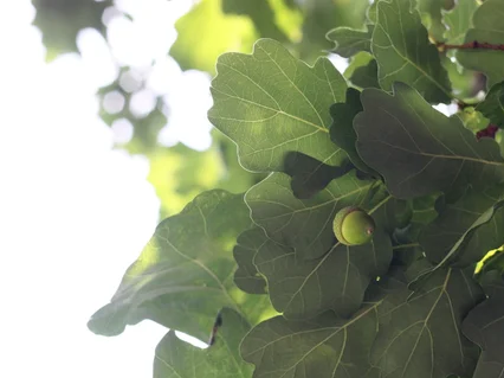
[INFO] the backlit leaf located at 183,270 camera range: 584 millimetres
[INFO] closer to viewer the point at 289,215 vs the point at 228,158: the point at 289,215
[INFO] sensor-to-point at 294,353 distance: 510 millimetres
[INFO] real distance the point at 298,75 to the backlit leaf located at 183,270: 143 millimetres
[INFO] distance from camera to the point at 298,75: 494 millimetres
